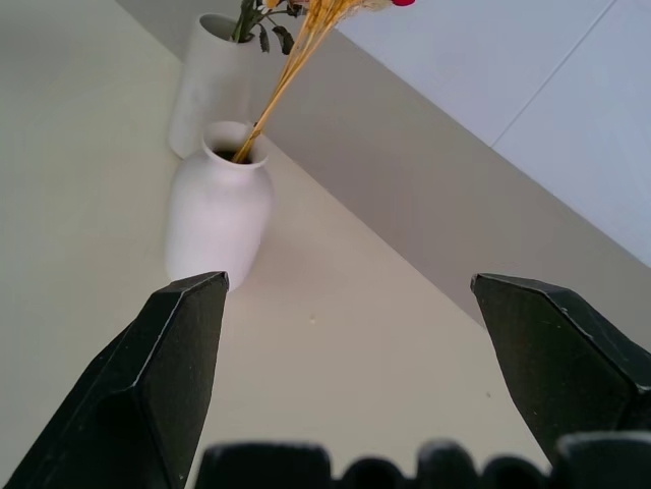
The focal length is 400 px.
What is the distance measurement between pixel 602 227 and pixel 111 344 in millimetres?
794

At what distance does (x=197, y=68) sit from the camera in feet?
1.188

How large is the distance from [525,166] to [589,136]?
106 mm

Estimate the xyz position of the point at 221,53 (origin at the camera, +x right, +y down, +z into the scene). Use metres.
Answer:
(-0.088, -0.165, 0.350)

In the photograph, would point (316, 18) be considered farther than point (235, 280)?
No

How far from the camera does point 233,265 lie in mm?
318

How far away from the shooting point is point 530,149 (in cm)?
68.9

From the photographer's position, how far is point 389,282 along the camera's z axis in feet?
1.456

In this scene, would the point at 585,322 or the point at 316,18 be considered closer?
the point at 585,322

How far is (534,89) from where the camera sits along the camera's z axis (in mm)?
645

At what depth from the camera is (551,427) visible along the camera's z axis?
0.073m

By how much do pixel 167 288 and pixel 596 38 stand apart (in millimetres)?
711

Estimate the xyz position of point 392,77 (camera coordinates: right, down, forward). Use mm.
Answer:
(137, -319, 781)

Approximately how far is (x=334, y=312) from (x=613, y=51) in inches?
21.72

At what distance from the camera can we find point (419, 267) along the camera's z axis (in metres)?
0.478

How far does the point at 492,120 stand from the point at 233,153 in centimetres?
57.3

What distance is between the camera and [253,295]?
36.5cm

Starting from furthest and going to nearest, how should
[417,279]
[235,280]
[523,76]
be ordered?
[523,76], [417,279], [235,280]

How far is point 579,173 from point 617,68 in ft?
0.528

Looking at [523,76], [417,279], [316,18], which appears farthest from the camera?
[523,76]

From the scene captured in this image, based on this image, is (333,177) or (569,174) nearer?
(333,177)

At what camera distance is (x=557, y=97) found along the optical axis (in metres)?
0.630

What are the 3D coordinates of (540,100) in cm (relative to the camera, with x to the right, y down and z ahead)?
(35.4, -22.9, 64.6)
